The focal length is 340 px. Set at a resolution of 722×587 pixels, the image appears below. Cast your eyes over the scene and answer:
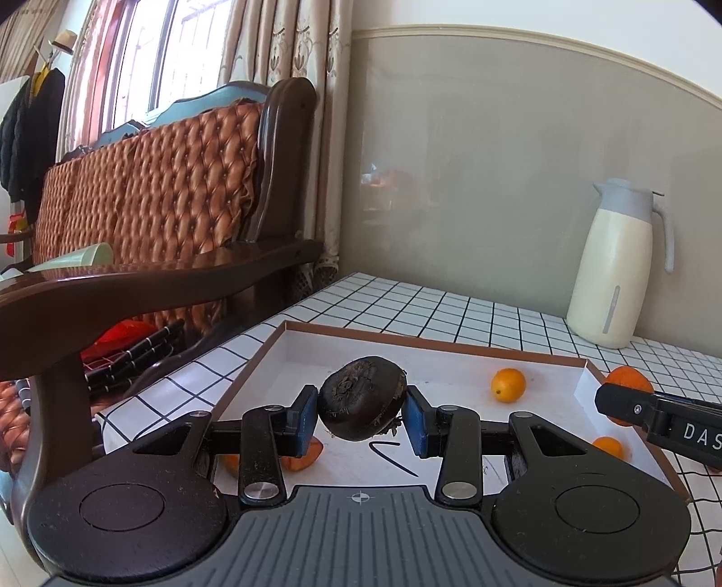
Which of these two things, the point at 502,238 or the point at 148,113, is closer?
the point at 502,238

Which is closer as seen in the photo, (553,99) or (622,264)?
(622,264)

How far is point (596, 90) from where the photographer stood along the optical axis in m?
0.423

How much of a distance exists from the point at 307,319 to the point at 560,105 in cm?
60.2

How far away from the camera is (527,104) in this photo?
1.622 ft

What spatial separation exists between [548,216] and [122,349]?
0.804 metres

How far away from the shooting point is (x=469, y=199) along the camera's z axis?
1.971 ft

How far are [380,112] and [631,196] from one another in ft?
1.654

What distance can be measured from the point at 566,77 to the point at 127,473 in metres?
0.764

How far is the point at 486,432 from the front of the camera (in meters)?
0.092

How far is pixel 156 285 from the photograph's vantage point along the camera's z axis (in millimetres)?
322

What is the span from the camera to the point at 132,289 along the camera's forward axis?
289mm

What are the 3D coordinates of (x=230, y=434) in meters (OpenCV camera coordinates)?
(-0.038, 0.036, 0.089)

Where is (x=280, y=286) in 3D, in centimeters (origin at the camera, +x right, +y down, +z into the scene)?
(-15.1, -4.8, 62.2)

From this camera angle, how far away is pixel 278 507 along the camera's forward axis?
55 millimetres

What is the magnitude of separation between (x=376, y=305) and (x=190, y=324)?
356 mm

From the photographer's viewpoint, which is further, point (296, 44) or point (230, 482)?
point (296, 44)

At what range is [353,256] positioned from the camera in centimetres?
73.0

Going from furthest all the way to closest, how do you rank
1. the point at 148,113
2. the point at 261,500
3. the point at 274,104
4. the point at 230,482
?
1. the point at 148,113
2. the point at 274,104
3. the point at 230,482
4. the point at 261,500

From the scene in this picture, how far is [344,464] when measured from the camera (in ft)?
0.735

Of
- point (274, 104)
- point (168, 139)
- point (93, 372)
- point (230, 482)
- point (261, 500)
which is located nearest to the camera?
point (261, 500)

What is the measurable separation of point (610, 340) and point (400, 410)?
0.486 meters

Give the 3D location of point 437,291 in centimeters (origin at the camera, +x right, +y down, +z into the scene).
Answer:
(14.2, -3.8, 62.8)
